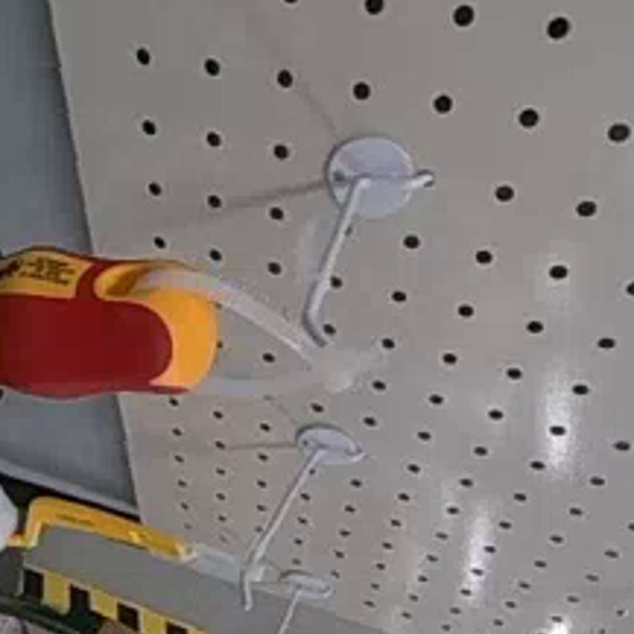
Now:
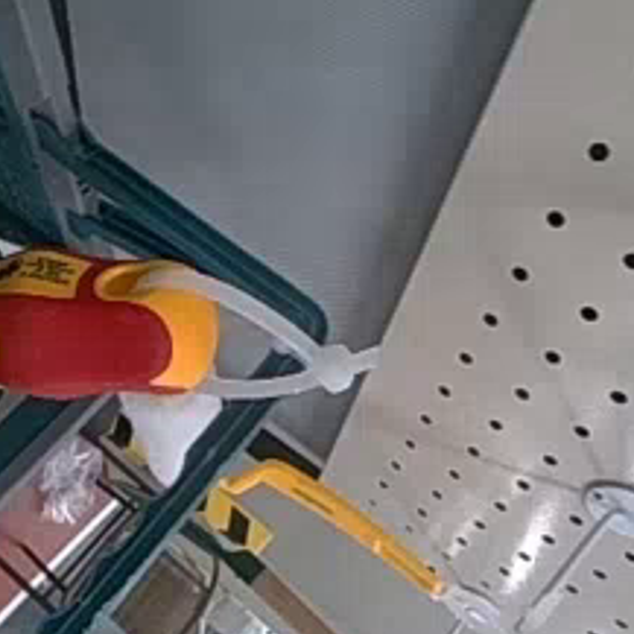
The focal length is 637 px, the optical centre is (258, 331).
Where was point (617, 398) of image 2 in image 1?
[270, 358]
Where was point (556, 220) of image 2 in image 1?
[160, 242]
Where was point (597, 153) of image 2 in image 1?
[154, 189]
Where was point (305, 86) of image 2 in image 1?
out of view
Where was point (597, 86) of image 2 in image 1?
[127, 146]
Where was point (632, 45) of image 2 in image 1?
[129, 116]
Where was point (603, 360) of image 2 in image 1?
[243, 333]
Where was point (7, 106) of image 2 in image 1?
out of view
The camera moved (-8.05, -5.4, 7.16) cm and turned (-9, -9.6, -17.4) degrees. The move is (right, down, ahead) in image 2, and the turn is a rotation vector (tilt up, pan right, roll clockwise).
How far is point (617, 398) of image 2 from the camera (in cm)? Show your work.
In image 1: (270, 358)
Lens distortion: small
With the camera's turn undone = (270, 358) rotated by (9, 9.6, 17.4) degrees = (383, 277)
Shift in x = 383 - 617 = -234 px
Pixels from centre = 383 - 258 = 125 px
Depth = (focal length * move right - pixels from centre * move ahead) / shift = (637 * (-8.05) - 125 * 7.16) / (-234) = (-5127.85 - 895) / (-234) = -6022.85 / (-234) = 25.7 cm
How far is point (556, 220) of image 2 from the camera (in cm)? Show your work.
In image 1: (160, 242)
Lens distortion: small
With the camera's turn undone = (160, 242) rotated by (9, 9.6, 17.4) degrees = (312, 129)
Shift in x = 312 - 556 = -244 px
Pixels from centre = 312 - 258 = 54 px
Depth = (focal length * move right - pixels from centre * move ahead) / shift = (637 * (-8.05) - 54 * 7.16) / (-244) = (-5127.85 - 386.64) / (-244) = -5514.49 / (-244) = 22.6 cm
